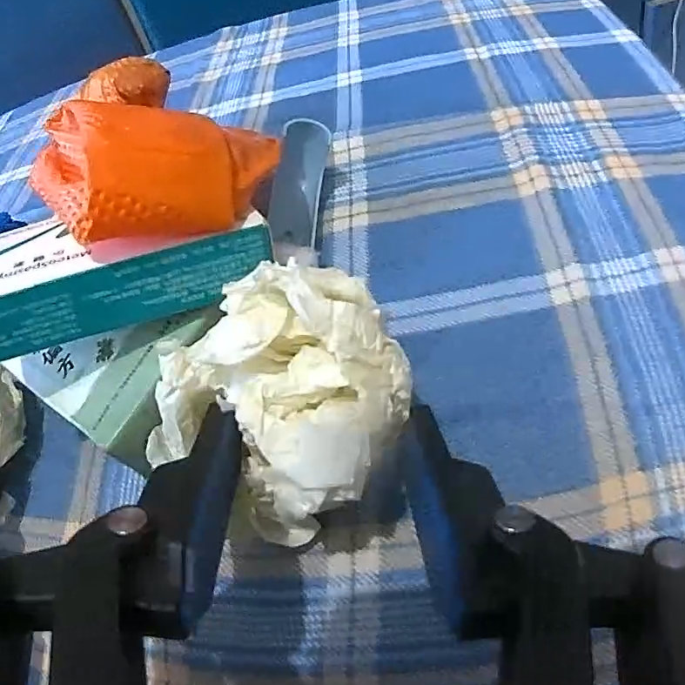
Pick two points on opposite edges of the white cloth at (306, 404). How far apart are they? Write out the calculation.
Real span ≈ 4.7 cm
Edge pixels: (202, 338), (383, 454)
Span in pixels = √((383 - 202)² + (454 - 338)²) = 215 px
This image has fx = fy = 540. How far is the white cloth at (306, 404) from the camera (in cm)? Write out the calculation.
Depth = focal length · real span / span in pixels = 540 · 4.7 / 215 = 11.8 cm
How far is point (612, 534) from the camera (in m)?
0.102
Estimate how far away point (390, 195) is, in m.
0.195
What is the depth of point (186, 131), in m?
0.140
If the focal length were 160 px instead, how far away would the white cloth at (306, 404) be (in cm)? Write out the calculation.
Depth = focal length · real span / span in pixels = 160 · 4.7 / 215 = 3.5 cm
